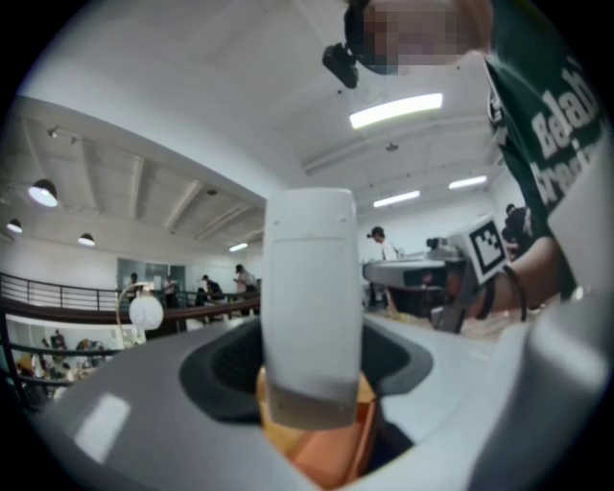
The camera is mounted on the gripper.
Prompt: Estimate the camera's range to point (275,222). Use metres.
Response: 0.08 metres from the camera.

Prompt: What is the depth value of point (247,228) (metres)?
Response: 5.08 metres, roughly.

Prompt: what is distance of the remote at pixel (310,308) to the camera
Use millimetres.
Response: Estimated at 73 millimetres.

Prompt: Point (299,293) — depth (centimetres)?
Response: That's 7 centimetres.

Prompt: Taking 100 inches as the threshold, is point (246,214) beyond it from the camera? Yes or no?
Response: Yes.

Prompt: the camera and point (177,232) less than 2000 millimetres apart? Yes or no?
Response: No.

